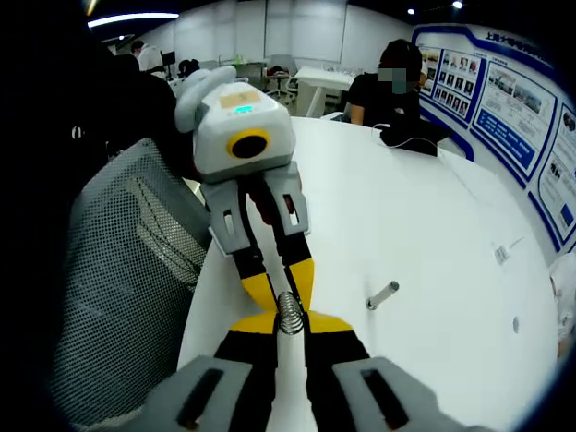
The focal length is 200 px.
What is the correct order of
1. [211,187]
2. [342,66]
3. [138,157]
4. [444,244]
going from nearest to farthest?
[211,187] < [138,157] < [444,244] < [342,66]

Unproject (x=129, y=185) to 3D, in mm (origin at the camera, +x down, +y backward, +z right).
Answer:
(-36, -163, -177)

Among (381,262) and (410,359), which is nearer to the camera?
(410,359)

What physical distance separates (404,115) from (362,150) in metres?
0.194

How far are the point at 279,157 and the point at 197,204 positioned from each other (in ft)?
0.550

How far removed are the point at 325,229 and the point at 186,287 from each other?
212mm

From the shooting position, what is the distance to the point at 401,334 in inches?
6.78

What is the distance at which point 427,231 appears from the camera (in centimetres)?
28.3

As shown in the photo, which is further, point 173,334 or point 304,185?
point 304,185

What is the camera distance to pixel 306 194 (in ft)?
1.083

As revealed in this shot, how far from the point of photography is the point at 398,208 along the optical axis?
320mm

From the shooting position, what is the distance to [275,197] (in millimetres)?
155

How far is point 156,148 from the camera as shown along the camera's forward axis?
0.621 ft

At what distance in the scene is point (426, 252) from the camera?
25.3 cm

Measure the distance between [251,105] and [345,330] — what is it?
0.133m

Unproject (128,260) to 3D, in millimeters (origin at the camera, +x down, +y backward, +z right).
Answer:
(47, -153, -172)

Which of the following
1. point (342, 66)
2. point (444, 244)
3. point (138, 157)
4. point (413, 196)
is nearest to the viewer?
point (138, 157)

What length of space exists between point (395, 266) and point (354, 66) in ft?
15.027

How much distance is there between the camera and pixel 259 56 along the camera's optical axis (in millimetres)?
3168

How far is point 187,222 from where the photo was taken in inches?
9.57

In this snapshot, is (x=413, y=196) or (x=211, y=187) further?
(x=413, y=196)

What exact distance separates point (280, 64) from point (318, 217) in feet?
13.915

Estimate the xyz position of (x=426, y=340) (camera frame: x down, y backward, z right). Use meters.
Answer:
(0.157, -0.162, 0.174)
